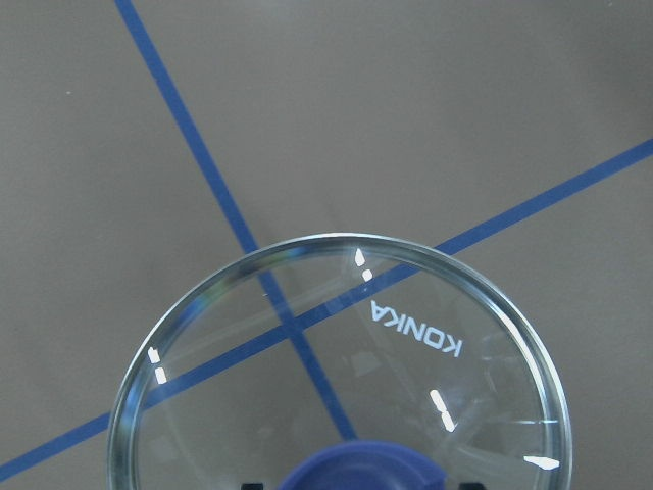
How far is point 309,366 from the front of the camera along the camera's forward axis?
1.059 feet

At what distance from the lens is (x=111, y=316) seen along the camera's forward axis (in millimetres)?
320

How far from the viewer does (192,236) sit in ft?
1.048

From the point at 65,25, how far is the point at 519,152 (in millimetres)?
317

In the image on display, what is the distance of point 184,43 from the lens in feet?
1.037

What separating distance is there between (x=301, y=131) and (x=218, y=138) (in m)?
0.056

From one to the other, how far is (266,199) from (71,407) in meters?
0.194

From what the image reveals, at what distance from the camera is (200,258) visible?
12.59 inches

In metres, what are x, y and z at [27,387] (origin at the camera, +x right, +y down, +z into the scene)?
(-0.203, 0.095, 0.320)

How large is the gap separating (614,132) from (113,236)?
347mm

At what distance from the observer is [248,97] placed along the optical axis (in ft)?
1.043

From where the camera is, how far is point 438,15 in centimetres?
31.9

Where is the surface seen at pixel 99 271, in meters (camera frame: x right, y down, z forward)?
(-0.153, 0.016, 0.319)

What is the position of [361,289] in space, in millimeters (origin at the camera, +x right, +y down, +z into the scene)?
(24, 29, 320)

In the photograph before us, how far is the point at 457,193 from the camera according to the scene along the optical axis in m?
0.322

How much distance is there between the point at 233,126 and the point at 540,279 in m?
0.233

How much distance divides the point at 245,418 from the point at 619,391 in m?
0.260

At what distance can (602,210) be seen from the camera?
32.4 cm
